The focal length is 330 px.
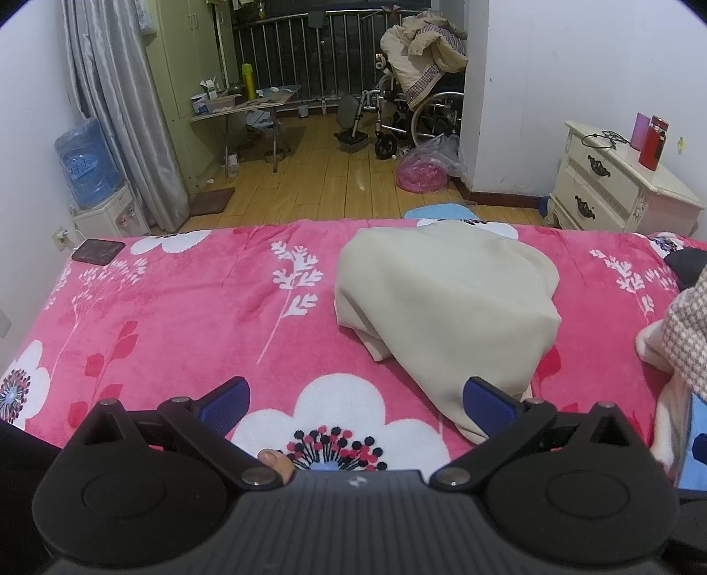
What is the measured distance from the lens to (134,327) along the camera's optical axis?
1.435 feet

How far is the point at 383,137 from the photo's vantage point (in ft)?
5.935

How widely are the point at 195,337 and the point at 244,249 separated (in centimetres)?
19.1

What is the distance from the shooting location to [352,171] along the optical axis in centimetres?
178.5

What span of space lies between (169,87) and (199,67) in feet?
1.366

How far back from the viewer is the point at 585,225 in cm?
102.2

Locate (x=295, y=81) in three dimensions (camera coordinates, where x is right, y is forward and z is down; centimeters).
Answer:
(-58.1, 251.0, -205.7)

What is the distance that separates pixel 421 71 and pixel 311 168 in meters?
0.873

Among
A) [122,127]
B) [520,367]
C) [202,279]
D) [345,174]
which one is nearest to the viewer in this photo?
[520,367]

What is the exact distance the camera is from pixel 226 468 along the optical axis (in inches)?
2.44

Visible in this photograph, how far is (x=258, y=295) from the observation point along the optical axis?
46.5 centimetres

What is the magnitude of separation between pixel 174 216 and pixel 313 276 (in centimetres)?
143.5

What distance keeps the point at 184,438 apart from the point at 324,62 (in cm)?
317.6

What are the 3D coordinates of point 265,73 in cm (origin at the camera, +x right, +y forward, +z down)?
(-87.8, 245.3, -216.7)

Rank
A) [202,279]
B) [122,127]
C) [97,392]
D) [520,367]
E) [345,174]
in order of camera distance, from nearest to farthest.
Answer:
[520,367]
[97,392]
[202,279]
[122,127]
[345,174]

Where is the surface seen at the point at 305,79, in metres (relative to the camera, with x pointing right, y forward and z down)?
(-0.483, 2.493, -2.056)

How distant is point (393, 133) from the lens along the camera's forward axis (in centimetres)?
179.2

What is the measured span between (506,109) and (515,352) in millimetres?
1327

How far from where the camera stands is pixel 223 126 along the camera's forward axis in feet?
6.488

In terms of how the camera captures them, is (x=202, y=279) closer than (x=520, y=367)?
No

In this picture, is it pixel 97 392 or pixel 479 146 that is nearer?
pixel 97 392

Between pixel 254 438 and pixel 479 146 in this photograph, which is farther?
pixel 479 146

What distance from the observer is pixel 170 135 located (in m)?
1.401
